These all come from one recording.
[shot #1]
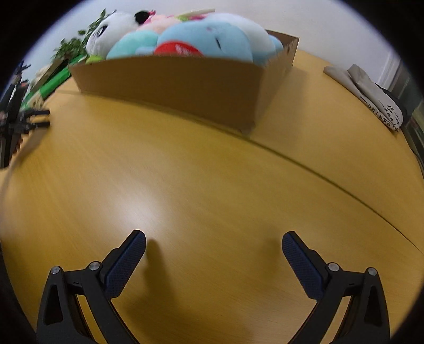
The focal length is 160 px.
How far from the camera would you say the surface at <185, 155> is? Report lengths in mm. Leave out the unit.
155
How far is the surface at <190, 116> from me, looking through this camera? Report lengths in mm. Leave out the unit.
179
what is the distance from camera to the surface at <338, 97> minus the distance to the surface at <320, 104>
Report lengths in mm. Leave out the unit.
34
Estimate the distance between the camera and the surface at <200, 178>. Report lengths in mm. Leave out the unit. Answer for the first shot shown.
143
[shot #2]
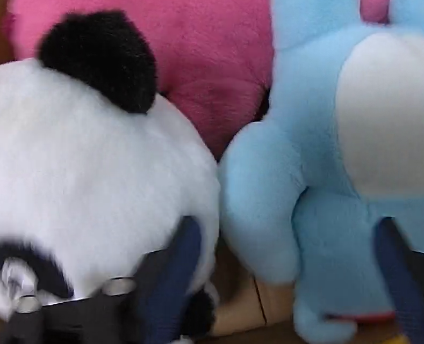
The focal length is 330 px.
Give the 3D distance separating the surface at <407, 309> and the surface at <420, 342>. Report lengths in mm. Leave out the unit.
14
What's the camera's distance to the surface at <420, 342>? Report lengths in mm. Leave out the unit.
65
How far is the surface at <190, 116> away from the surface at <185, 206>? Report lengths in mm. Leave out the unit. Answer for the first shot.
108
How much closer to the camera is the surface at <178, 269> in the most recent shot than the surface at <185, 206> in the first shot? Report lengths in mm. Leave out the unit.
23
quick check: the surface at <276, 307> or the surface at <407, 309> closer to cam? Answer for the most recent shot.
surface at <407, 309>
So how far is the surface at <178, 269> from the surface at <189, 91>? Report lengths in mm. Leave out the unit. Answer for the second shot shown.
130
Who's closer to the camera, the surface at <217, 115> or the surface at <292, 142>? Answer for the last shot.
surface at <292, 142>
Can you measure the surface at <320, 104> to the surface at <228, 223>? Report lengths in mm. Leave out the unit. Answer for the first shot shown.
267
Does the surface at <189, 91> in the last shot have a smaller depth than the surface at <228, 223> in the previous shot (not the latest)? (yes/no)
no
